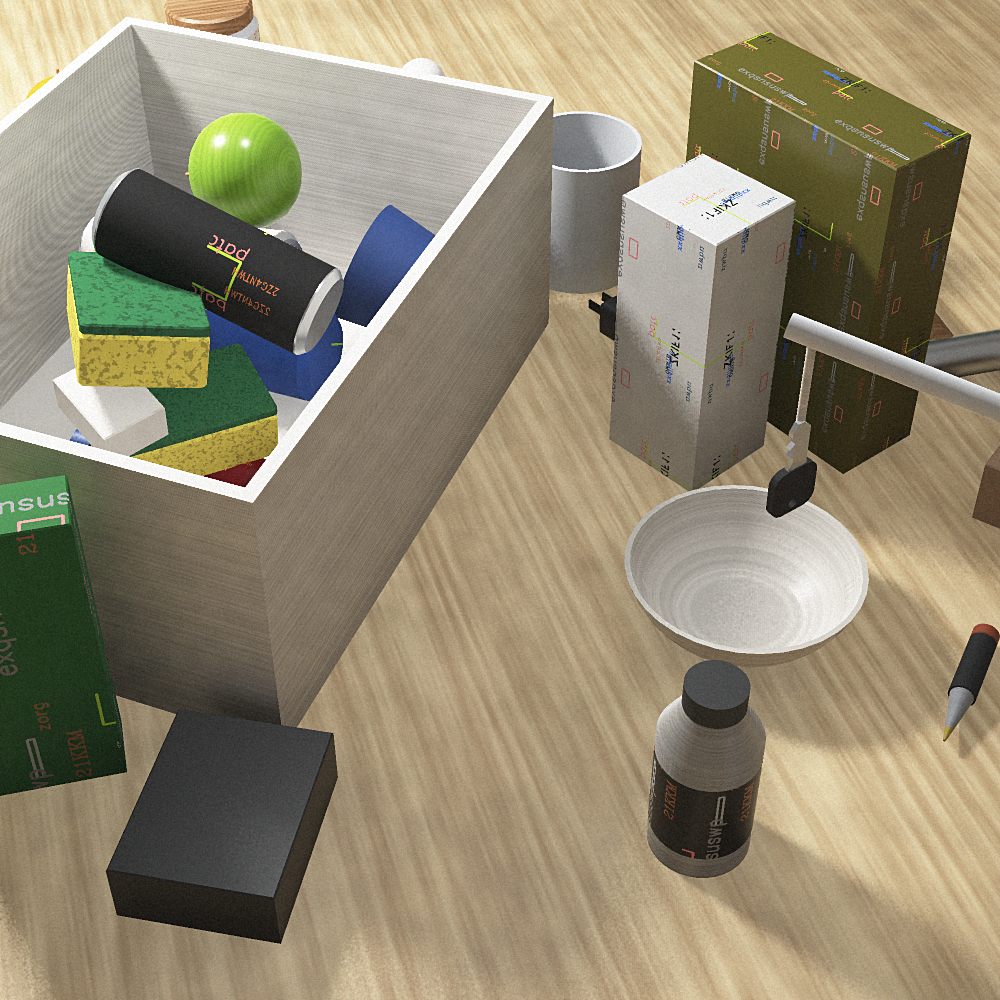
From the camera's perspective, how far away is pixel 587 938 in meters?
0.799

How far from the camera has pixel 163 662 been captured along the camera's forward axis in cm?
87.7

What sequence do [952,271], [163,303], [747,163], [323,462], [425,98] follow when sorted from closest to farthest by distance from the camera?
[323,462] < [163,303] < [747,163] < [425,98] < [952,271]

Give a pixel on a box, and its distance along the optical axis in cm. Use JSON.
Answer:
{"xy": [845, 224], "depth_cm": 95.2}

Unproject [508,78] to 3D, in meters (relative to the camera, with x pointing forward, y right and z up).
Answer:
(1.421, 0.007, 0.350)

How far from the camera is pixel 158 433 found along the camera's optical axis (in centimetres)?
93.3

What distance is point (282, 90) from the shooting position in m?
1.113

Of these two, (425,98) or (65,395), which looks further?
(425,98)

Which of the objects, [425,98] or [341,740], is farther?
[425,98]

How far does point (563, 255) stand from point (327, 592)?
378 millimetres

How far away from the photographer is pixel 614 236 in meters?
1.166

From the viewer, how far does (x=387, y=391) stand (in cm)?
90.1

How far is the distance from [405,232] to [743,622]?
32.1 centimetres

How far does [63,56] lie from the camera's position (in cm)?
145.0

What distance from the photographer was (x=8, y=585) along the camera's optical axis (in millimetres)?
772

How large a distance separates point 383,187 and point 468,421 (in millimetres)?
189

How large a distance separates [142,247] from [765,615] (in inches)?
15.65

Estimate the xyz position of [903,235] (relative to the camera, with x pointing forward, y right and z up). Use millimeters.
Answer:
(943, 222, 146)
